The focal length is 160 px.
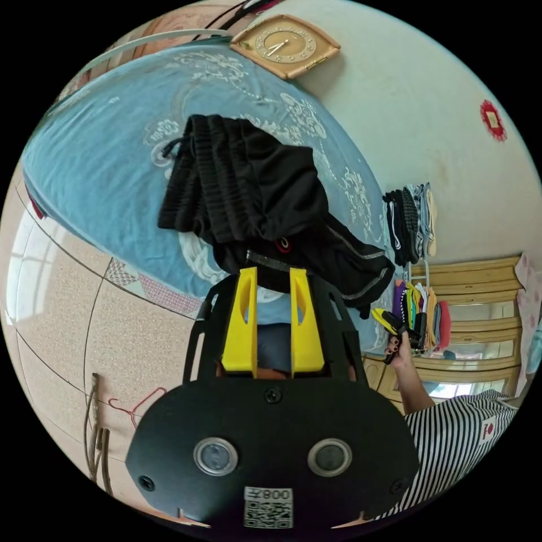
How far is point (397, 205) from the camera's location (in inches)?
31.64

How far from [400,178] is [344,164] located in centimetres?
64.2

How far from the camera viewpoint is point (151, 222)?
0.570 feet

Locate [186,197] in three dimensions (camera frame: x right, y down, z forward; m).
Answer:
(-0.122, -0.109, 0.187)

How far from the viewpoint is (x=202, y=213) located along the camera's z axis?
200mm

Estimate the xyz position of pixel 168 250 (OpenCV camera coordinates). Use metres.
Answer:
(-0.146, -0.035, 0.192)

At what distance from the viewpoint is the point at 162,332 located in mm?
650

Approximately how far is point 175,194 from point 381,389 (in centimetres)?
228.5

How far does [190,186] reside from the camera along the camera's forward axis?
0.189 metres

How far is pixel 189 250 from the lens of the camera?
0.207 m

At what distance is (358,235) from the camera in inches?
22.53

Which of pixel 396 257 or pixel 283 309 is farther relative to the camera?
pixel 396 257

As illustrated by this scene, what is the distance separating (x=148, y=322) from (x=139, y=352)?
0.172m

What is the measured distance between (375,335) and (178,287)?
0.807 metres

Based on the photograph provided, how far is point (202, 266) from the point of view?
22.1 centimetres

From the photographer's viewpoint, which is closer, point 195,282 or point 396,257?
point 195,282

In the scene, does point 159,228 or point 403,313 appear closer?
point 159,228
